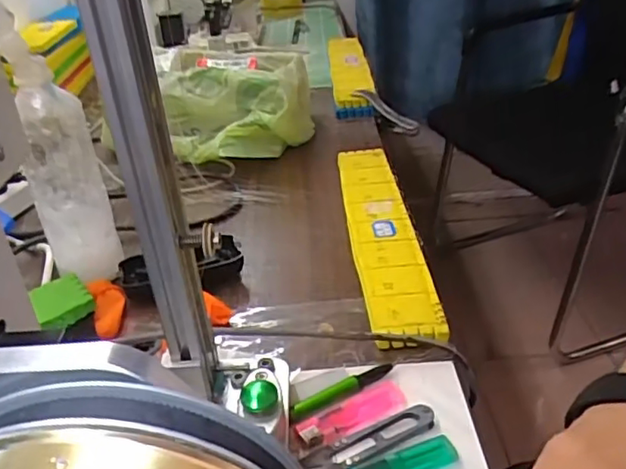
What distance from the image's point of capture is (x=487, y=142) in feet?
4.365

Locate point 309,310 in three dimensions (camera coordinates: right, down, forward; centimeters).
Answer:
(-0.3, 6.5, 52.0)

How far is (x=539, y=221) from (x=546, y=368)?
1.631 ft

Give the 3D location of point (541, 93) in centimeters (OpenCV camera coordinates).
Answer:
(49.4, -30.5, 132.8)

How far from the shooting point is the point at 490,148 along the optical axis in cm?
131.6

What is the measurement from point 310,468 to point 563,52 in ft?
4.092

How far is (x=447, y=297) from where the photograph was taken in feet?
5.061

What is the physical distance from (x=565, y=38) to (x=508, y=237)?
20.12 inches

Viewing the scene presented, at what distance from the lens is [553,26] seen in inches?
53.35

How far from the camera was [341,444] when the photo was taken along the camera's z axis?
0.392 meters

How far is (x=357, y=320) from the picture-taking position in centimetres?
50.2

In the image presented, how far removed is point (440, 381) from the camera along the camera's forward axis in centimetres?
43.7

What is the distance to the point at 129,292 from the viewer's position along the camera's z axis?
1.719 feet

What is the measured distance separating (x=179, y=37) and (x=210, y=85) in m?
0.368

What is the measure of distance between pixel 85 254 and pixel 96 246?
0.012 meters

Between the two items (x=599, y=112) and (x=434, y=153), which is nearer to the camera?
(x=599, y=112)

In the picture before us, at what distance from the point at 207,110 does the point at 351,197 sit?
0.232 meters

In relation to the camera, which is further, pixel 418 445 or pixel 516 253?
pixel 516 253

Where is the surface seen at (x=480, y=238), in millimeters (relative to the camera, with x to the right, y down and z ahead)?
(440, 11, 1613)

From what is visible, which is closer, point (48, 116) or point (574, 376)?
point (48, 116)

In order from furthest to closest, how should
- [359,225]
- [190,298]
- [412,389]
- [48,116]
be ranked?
[359,225]
[48,116]
[412,389]
[190,298]

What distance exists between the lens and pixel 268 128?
2.405ft

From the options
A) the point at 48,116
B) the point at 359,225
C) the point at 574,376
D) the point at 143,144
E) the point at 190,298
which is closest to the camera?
the point at 143,144
